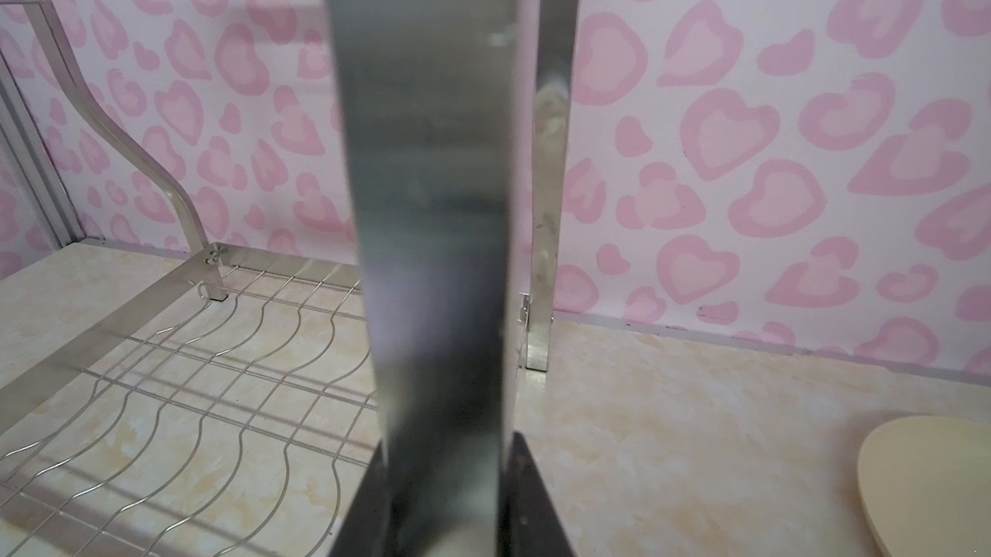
Which direction, up or down in its own view, must the hand go to point right at the dish rack at <2, 496>? Answer in a sentence.
Answer:
Nudge it down.
Would moving the gripper 30 centimeters in its pointing direction leave it still before the dish rack at <2, 496>? Return a boolean.
Answer:
false
left or right of the jaws: the dish rack at <2, 496>
Answer in a sentence.
Answer:
The answer is left.
